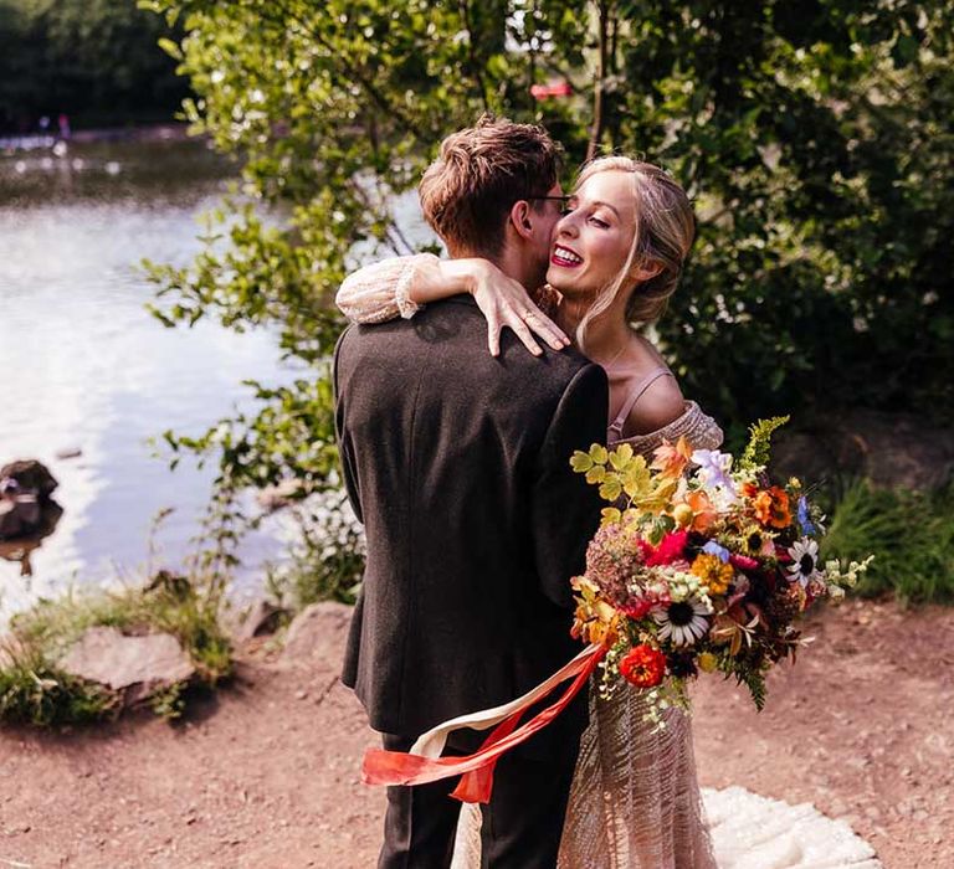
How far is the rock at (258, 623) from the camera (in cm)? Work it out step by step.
Endpoints: (230, 636), (283, 606)
Physical span ≈ 31.0 cm
Span in the image = sqrt((283 - 230)^2 + (636 - 606)^2) = 61 px
Focal length ≈ 1160 px
Depth = focal length * physical span / span in the image = 1160 * 31.0 / 61 = 589.5 cm
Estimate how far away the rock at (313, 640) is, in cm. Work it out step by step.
Endpoints: (323, 602), (311, 666)
Physical span ≈ 29.6 cm
Span in the image = sqrt((323 - 311)^2 + (666 - 602)^2) = 65 px
Depth = focal length * physical span / span in the image = 1160 * 29.6 / 65 = 528.2 cm
